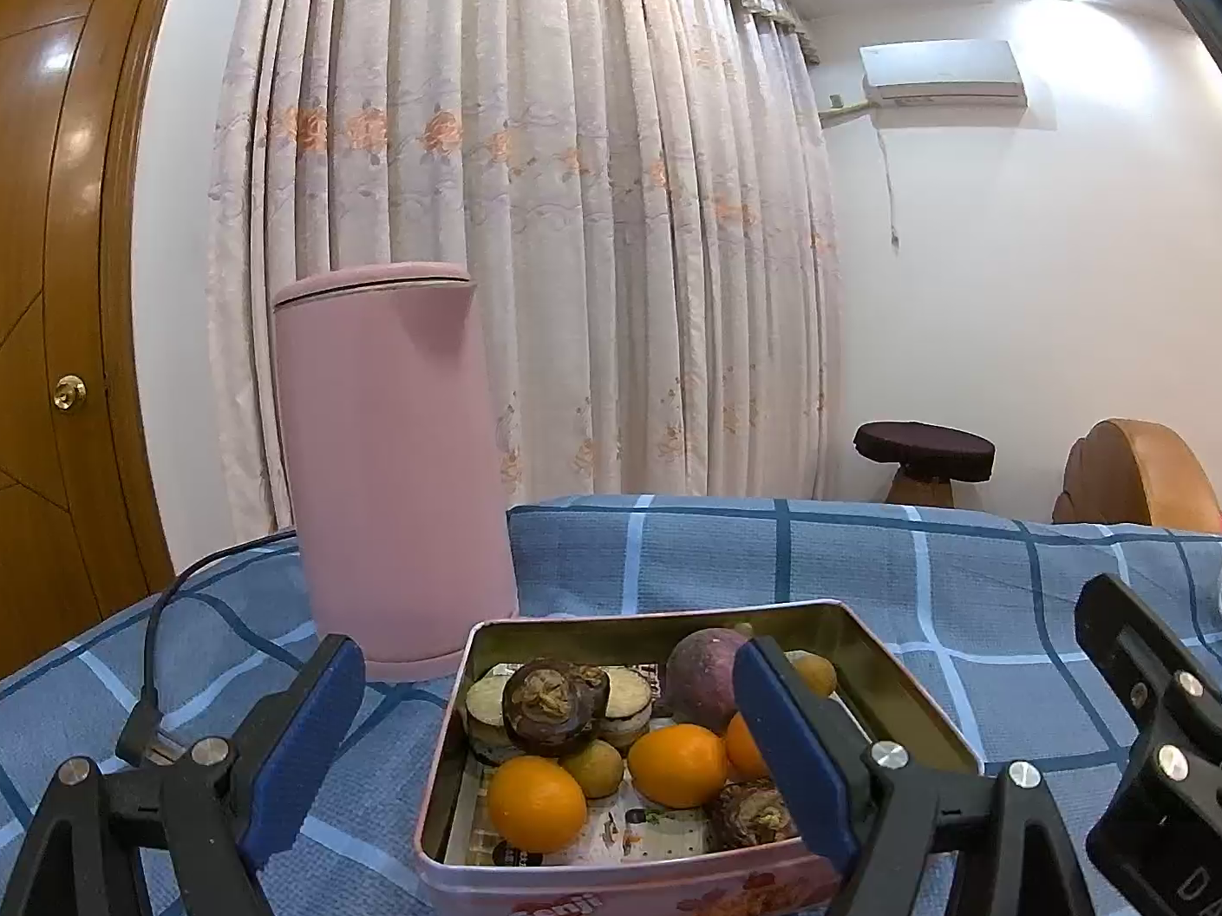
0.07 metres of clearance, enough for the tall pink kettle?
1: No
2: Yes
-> 1
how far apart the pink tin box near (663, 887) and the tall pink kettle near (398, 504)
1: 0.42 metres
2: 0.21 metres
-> 2
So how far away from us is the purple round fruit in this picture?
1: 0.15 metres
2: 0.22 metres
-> 2
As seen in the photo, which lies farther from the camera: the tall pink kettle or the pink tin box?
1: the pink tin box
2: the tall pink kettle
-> 2
